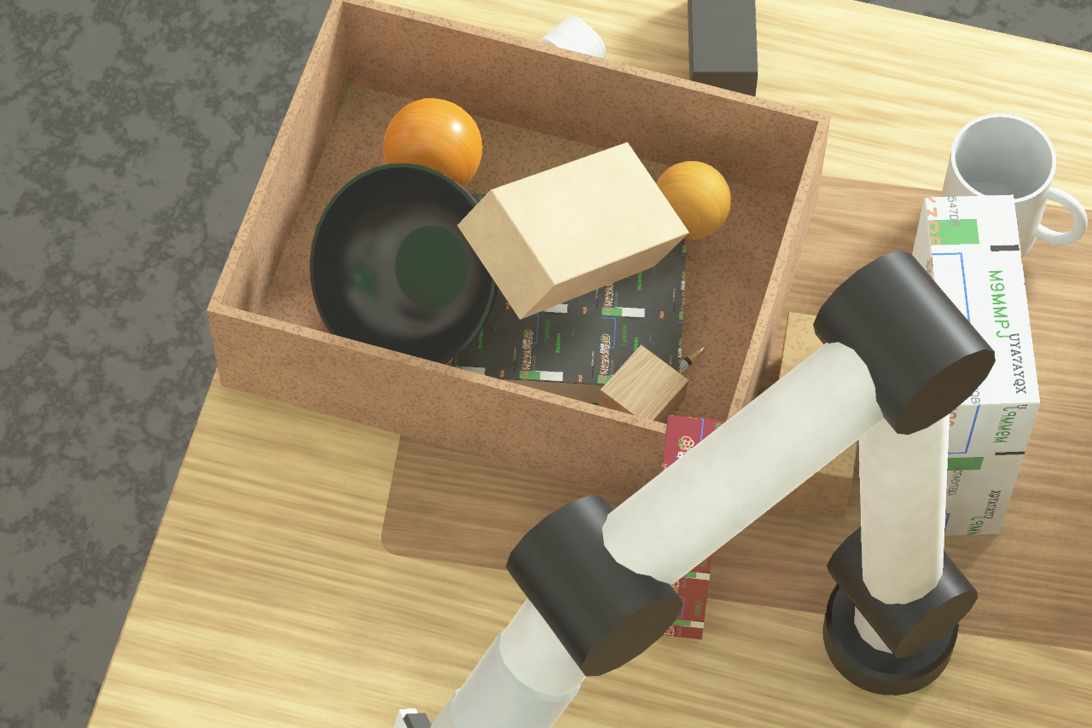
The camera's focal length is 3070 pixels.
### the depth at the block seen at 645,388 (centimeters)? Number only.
230

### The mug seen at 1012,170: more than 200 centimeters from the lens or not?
Yes.

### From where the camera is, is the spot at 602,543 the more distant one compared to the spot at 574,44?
No.

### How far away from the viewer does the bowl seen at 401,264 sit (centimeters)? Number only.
236

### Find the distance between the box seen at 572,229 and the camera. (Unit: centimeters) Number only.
224

